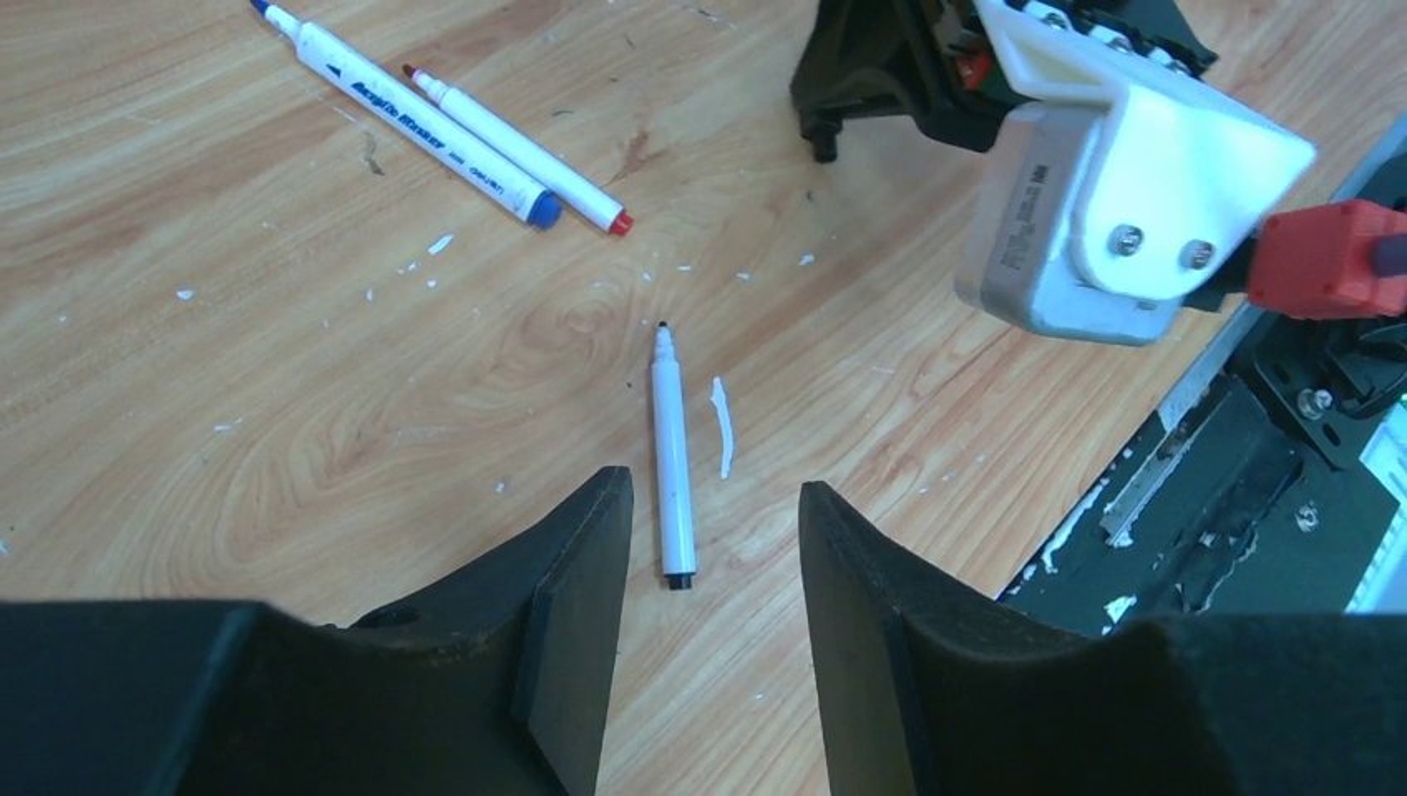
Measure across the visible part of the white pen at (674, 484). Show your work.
Physical span ≈ 8.3 cm
Endpoints: (665, 324), (680, 588)
Span in the image = √((680 - 665)² + (588 - 324)²) = 264 px
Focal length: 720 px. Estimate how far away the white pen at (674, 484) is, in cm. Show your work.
Distance from the camera = focal length × physical span / span in the image = 720 × 8.3 / 264 = 22.6 cm
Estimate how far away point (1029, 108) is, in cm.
13.9
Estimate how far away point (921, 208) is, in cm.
28.2
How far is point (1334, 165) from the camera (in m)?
0.370
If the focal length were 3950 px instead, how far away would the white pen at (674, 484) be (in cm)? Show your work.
Distance from the camera = focal length × physical span / span in the image = 3950 × 8.3 / 264 = 124.2 cm
